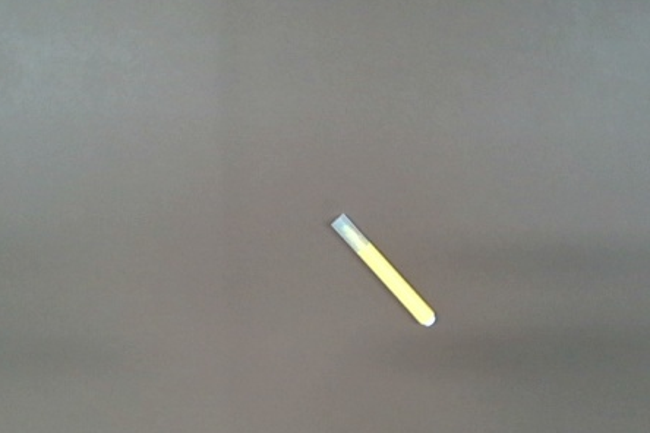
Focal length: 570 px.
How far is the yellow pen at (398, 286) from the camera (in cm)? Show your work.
True size ≈ 13.4 cm
Edges: (336, 218), (433, 324)
Apparent size = sqrt((433 - 336)^2 + (324 - 218)^2) = 144 px
Distance = focal length * true size / apparent size = 570 * 13.4 / 144 = 53.0 cm
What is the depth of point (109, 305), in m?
0.541
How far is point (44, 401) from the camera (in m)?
0.571
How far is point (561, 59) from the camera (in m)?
0.466
